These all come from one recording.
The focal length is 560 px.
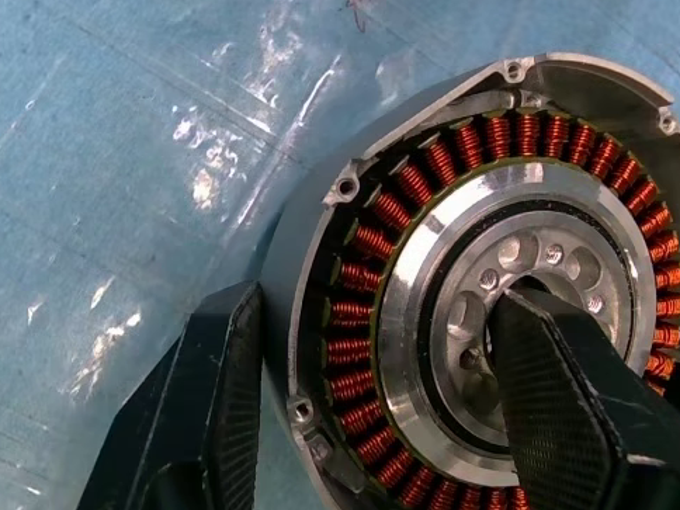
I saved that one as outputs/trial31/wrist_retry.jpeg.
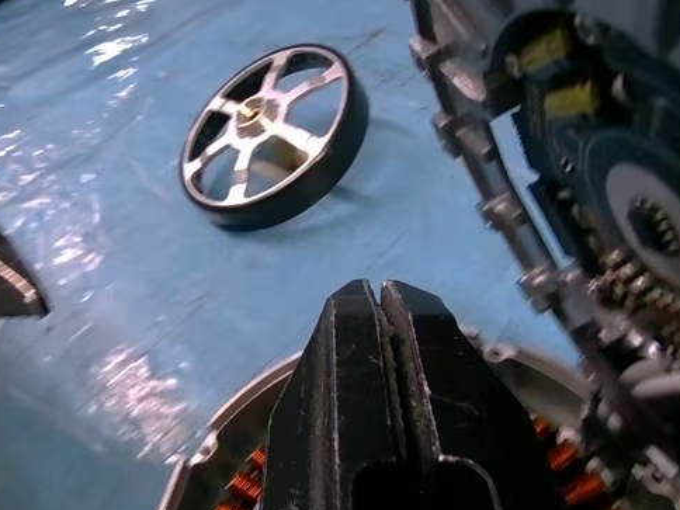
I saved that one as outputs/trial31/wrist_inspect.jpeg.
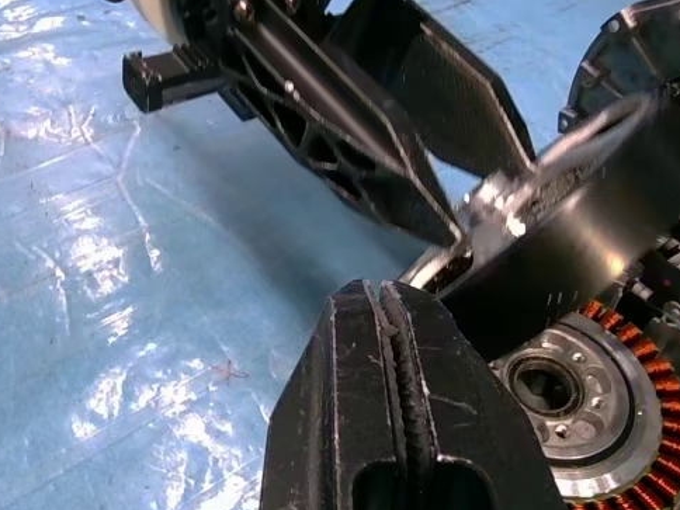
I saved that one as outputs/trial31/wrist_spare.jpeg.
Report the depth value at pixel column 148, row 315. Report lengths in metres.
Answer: 0.203 metres
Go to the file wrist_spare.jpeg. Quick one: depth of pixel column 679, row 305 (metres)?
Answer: 0.144 metres
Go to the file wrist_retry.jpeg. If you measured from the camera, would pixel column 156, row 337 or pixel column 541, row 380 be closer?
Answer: pixel column 541, row 380
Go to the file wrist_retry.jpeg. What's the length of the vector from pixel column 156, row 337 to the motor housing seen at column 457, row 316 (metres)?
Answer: 0.057 metres
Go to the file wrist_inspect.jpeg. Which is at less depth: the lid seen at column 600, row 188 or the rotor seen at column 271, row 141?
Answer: the lid
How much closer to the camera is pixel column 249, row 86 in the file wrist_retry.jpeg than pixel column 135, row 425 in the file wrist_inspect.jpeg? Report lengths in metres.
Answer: 0.057 metres
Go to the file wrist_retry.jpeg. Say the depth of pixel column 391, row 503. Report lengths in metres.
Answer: 0.101 metres
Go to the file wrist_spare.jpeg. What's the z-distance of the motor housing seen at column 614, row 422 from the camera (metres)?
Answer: 0.130 metres
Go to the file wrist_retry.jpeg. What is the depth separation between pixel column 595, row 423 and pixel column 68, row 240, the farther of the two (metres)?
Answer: 0.036 metres
